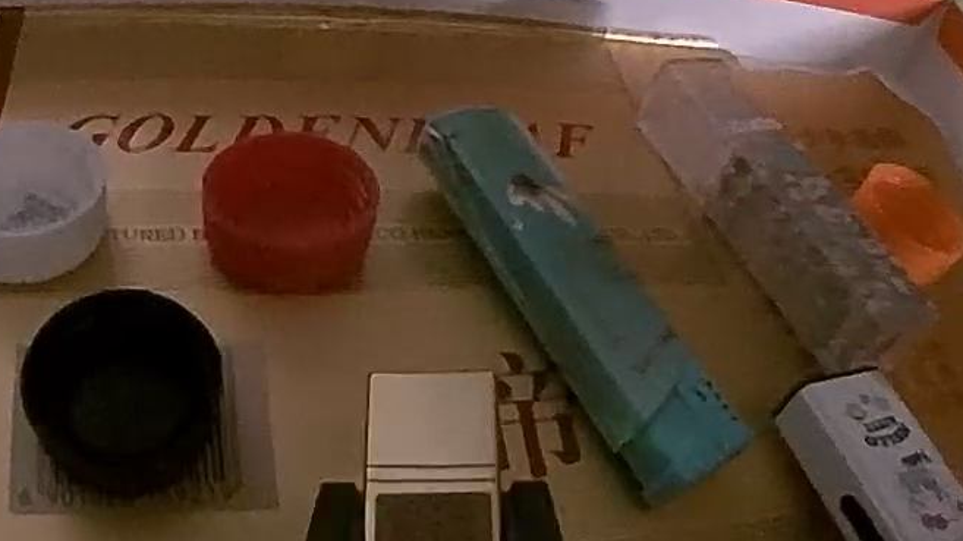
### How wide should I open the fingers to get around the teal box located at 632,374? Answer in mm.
21

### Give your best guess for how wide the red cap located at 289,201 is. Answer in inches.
1.2

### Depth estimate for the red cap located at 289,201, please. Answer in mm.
153

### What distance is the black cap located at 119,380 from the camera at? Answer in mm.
127

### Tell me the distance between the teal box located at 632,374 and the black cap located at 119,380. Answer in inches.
3.2

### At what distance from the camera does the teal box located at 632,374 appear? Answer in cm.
14.3

